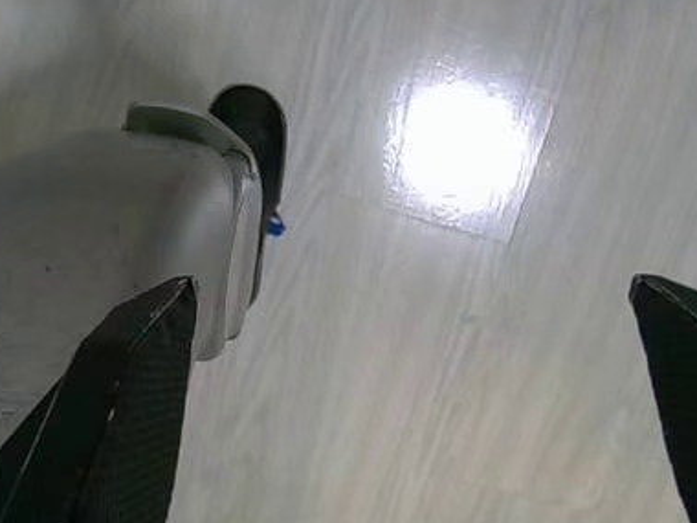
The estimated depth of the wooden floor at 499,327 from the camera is 26in.
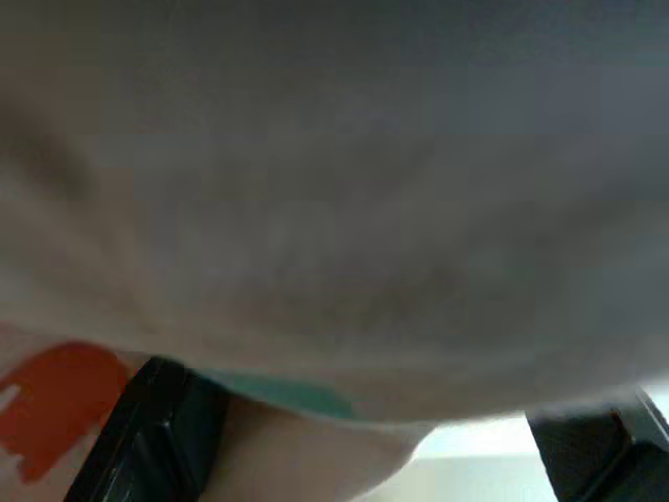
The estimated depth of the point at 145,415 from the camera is 3in.
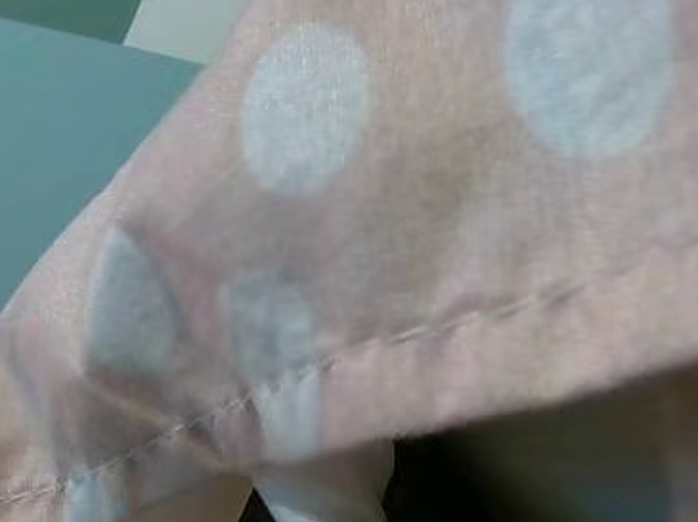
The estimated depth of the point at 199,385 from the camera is 3in.
